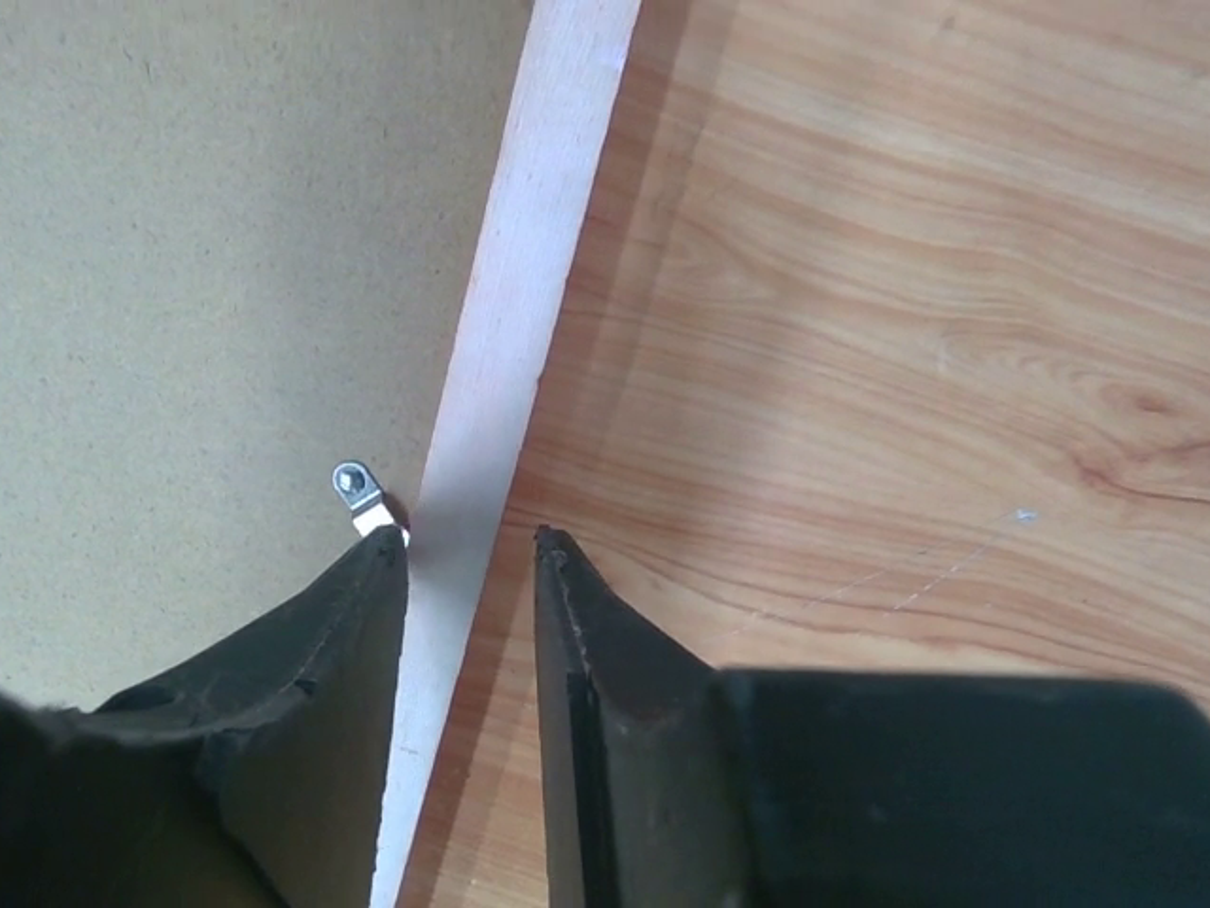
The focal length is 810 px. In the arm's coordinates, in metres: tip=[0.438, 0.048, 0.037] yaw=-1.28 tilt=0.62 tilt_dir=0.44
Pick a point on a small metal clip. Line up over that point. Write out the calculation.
Small metal clip: pixel (360, 494)
Spot straight below the gripper: (464, 536)
Error right in the picture ≈ -0.023 m
Error up in the picture ≈ 0.005 m
Picture right, in the arm's axes = (cos(yaw), sin(yaw)) = (cos(-1.28), sin(-1.28)) = (0.287, -0.958)
Picture up, in the arm's axes = (-sin(yaw), cos(yaw)) = (0.958, 0.287)
Move = error right × picture right + error up × picture up = -0.023 × (0.287, -0.958) + 0.005 × (0.958, 0.287) = (-0.002, 0.023) m
Goal = tip + move = (0.438, 0.048) + (-0.002, 0.023) = (0.436, 0.071) m
Distance to move = √((-0.002)² + 0.023²) = 0.023 m
Lined up before moving (within 0.02 m)? 0.023 ≥ 0.02, so no
